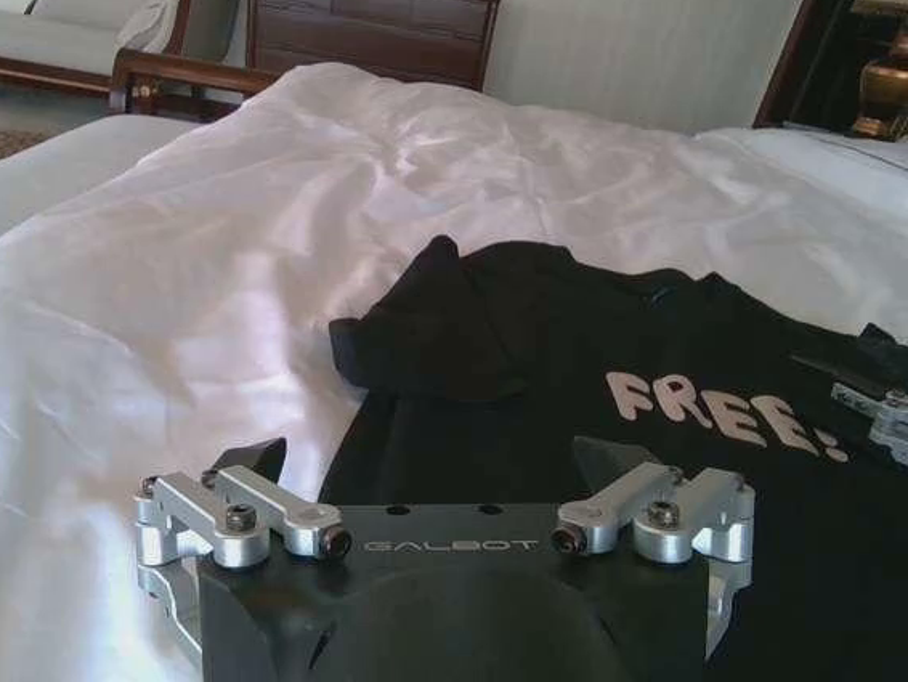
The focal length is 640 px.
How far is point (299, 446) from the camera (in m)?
0.34
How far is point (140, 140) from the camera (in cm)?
140.7
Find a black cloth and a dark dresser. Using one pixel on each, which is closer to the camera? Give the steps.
Black cloth: at (507, 352), depth: about 45.8 cm
Dark dresser: at (400, 24), depth: about 289.9 cm
Depths: 45.8 < 289.9
Answer: black cloth
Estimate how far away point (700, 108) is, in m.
3.44
